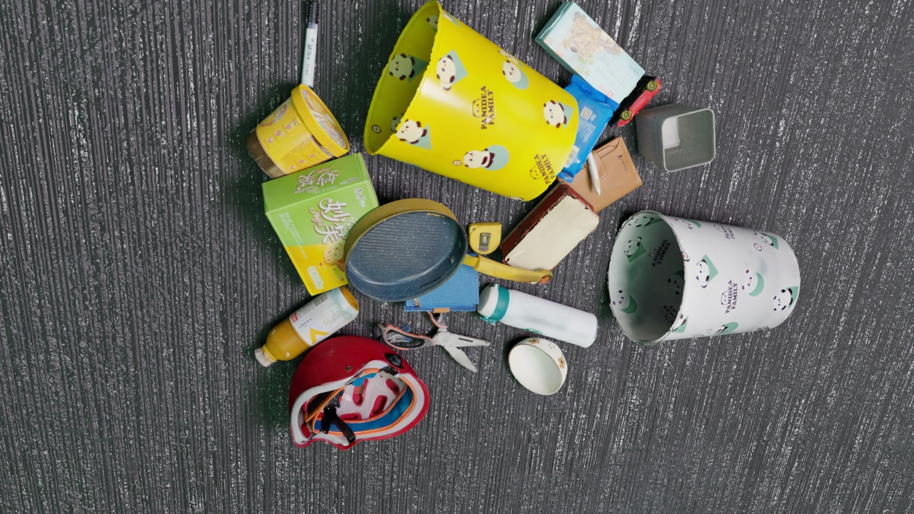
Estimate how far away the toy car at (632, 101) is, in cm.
109.5
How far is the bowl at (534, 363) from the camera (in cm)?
122.6
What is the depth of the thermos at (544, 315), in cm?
119.8
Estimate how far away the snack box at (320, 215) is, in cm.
102.4
